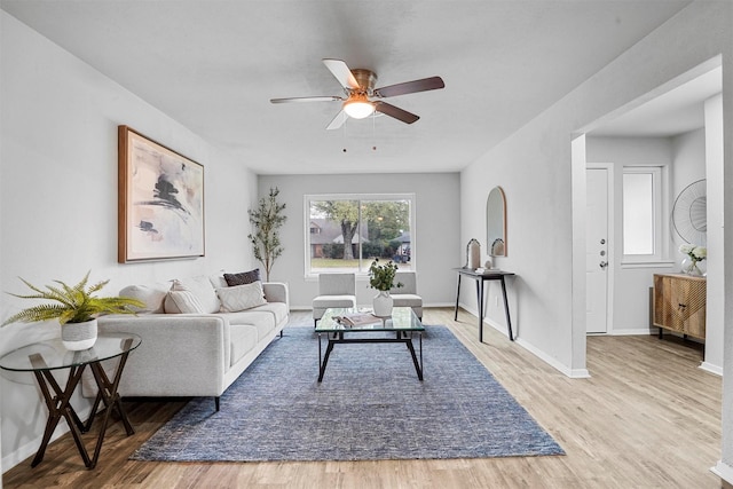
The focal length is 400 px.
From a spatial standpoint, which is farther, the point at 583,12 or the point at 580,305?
the point at 580,305

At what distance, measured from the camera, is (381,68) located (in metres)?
2.84

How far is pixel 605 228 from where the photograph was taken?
4.86m

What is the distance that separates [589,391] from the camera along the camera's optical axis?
3.12m

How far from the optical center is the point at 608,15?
7.27ft

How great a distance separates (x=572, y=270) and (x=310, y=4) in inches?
113

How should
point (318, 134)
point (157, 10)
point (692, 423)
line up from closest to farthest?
point (157, 10) < point (692, 423) < point (318, 134)

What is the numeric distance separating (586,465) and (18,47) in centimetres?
383

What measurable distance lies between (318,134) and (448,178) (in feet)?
10.9

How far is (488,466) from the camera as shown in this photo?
2115 mm

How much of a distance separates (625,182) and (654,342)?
6.29ft

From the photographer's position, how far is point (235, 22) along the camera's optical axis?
88.7 inches

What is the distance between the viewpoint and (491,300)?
217 inches

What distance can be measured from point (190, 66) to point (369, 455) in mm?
2775

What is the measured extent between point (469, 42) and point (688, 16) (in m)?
1.15

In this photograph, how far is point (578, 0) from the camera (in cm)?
208

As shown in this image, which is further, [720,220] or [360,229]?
[360,229]

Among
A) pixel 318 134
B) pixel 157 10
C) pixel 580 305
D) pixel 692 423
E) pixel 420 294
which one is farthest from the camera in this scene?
pixel 420 294

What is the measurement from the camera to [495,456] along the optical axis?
2203 mm

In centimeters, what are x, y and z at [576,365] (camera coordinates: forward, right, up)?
(343, 180, -104)

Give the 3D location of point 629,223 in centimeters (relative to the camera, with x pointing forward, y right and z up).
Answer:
(494, 323, 25)

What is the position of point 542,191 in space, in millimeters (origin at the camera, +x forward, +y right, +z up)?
(3975, 1740, 521)
